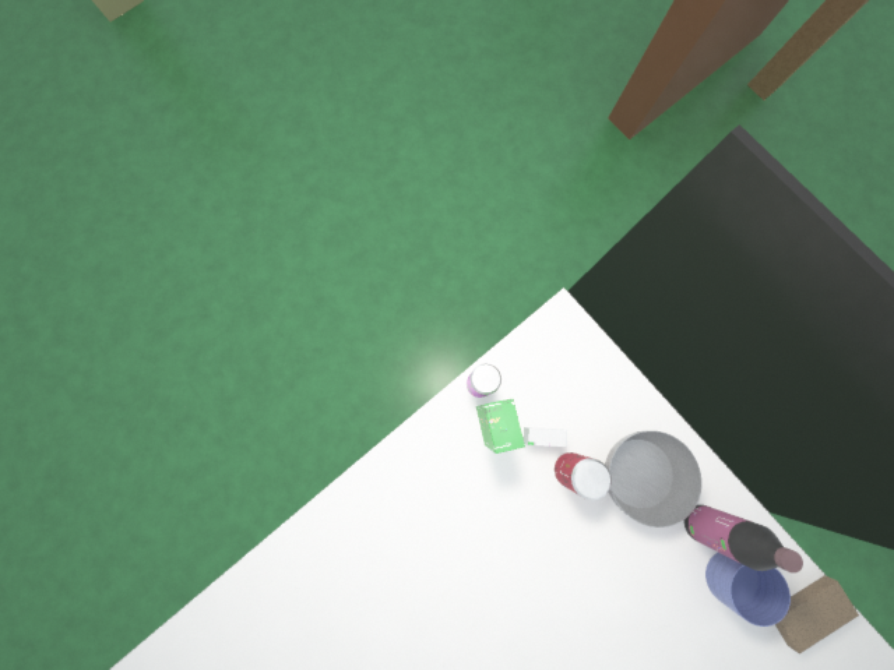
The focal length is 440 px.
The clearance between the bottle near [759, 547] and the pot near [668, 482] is 2.8 centimeters.
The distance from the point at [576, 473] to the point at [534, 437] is 10.3 centimeters.
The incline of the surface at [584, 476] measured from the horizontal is 0°.
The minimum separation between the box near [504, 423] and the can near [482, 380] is 1.4 centimeters.
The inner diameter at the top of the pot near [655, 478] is 16.0 centimeters.
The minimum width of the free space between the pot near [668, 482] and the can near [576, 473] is 1.5 centimeters.
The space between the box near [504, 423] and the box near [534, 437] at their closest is 3.0 centimeters.
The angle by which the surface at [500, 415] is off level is 0°.
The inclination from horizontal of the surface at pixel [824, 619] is 0°.
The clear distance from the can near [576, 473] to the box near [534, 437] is 1.7 centimeters.
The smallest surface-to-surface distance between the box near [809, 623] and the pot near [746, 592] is 3.3 centimeters.
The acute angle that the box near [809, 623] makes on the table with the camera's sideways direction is 28°.
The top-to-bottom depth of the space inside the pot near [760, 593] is 7.0 centimeters.
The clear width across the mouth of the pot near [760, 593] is 9.7 centimeters.
